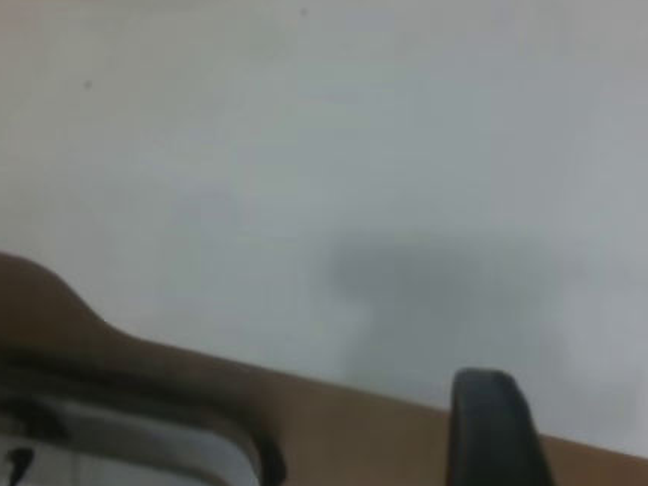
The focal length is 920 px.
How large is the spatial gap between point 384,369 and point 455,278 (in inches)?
2.11

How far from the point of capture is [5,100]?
1.393ft

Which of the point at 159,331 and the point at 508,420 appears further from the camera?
the point at 159,331

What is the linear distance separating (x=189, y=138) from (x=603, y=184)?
193 millimetres

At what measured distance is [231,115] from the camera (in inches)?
16.82

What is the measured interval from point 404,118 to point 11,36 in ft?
0.616

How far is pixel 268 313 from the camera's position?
1.408 ft

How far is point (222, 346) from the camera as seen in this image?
0.429 metres

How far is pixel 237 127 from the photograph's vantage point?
427mm

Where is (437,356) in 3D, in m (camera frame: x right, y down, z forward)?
(0.052, 0.053, 0.431)

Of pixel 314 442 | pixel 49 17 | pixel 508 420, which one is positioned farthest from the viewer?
pixel 314 442

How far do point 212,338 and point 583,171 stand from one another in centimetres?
18.9

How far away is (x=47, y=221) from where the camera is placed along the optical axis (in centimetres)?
42.6

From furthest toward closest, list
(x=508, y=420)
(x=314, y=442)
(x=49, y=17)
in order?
(x=314, y=442), (x=49, y=17), (x=508, y=420)

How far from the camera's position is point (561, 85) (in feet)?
1.412

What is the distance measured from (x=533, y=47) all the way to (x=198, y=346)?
20.9cm

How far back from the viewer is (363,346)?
16.94 inches

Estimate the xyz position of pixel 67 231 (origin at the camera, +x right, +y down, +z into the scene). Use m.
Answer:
(-0.120, -0.005, 0.426)

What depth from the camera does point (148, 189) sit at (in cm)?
42.7

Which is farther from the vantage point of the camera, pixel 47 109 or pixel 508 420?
pixel 47 109

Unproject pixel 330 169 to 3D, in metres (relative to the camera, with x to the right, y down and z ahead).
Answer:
(0.003, -0.034, 0.429)

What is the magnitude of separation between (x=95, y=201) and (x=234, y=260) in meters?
0.071

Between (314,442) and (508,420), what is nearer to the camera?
(508,420)
